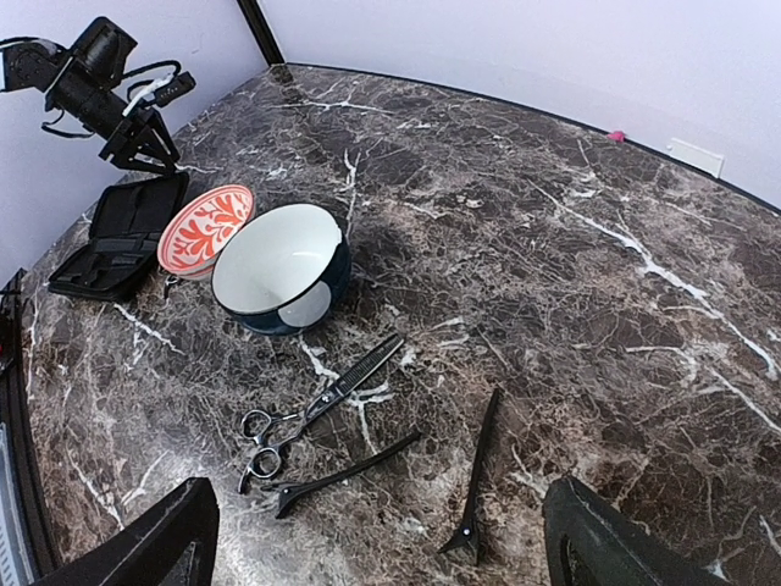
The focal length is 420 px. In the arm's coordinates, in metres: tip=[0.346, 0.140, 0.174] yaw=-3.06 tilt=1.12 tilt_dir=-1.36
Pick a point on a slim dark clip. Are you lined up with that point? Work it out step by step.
Slim dark clip: at (465, 536)
Going straight down, the gripper lands at: (448, 540)
Gap right in the image ~ 0.010 m
Gap up in the image ~ 0.001 m
Image right, in the arm's axes = (cos(yaw), sin(yaw)) = (cos(-3.06), sin(-3.06)) = (-0.997, -0.082)
Image up, in the arm's axes = (-sin(yaw), cos(yaw)) = (0.082, -0.997)
Move = gap right * image right + gap up * image up = 0.010 * (-0.997, -0.082) + 0.001 * (0.082, -0.997) = (-0.010, -0.002) m
Target = tip + move = (0.346, 0.140) + (-0.010, -0.002) = (0.336, 0.138) m
Distance to move = sqrt((-0.010)**2 + (-0.002)**2) = 0.010 m
Lined up (within 0.02 m)? 0.010 < 0.02, so yes
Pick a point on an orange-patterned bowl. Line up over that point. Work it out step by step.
Orange-patterned bowl: at (212, 219)
Going straight down, the gripper lands at: (448, 540)
Gap right in the image ~ -0.223 m
Gap up in the image ~ 0.308 m
Image right, in the arm's axes = (cos(yaw), sin(yaw)) = (cos(-3.06), sin(-3.06)) = (-0.997, -0.082)
Image up, in the arm's axes = (-sin(yaw), cos(yaw)) = (0.082, -0.997)
Move = gap right * image right + gap up * image up = -0.223 * (-0.997, -0.082) + 0.308 * (0.082, -0.997) = (0.248, -0.289) m
Target = tip + move = (0.346, 0.140) + (0.248, -0.289) = (0.594, -0.149) m
Distance to move = sqrt(0.248**2 + (-0.289)**2) = 0.381 m
Already lined up (within 0.02 m)? 0.381 >= 0.02, so no
